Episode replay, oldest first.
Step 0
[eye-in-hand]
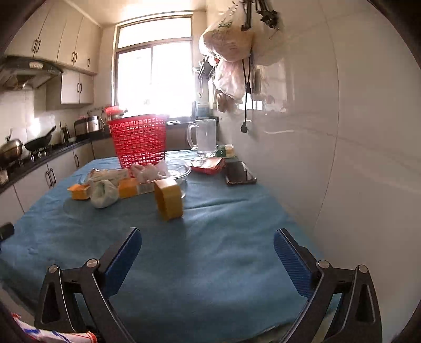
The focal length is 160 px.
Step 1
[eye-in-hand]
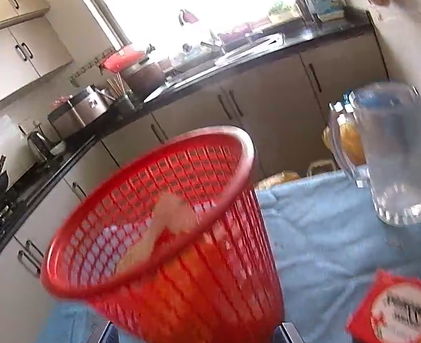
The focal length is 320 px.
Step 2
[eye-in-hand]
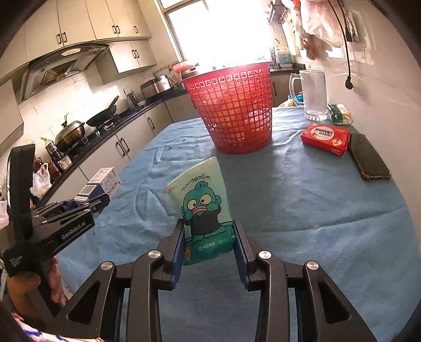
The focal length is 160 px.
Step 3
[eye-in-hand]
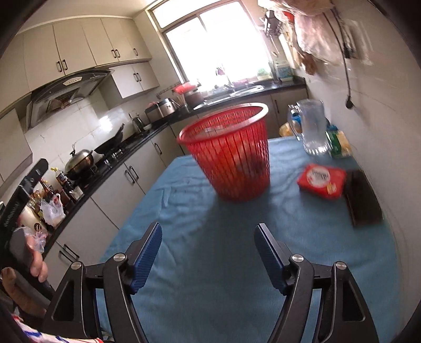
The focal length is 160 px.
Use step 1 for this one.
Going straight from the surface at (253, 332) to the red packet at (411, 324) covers 14.3 centimetres.
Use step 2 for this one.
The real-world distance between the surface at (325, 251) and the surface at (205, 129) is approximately 47.9 centimetres.
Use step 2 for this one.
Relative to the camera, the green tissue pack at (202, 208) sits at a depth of 10.9 centimetres.
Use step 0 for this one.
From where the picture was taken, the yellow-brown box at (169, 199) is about 25.0 centimetres away.
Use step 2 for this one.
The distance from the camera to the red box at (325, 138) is 26.0 centimetres.
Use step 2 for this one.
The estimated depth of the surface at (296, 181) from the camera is 23.6 centimetres.
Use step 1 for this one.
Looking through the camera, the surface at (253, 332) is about 25.1 centimetres away.
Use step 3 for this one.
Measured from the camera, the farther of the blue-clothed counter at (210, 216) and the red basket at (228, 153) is the blue-clothed counter.
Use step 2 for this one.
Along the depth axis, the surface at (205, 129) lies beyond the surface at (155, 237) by 28.4 centimetres.
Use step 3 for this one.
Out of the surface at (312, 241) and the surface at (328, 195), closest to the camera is the surface at (312, 241).
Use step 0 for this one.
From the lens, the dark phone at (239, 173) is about 44.4 centimetres away.
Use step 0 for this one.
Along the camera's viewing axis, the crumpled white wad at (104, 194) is 29.3 centimetres out.
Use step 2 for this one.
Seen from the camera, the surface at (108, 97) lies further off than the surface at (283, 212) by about 118.7 centimetres.
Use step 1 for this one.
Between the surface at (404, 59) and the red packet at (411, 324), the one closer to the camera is the red packet at (411, 324).
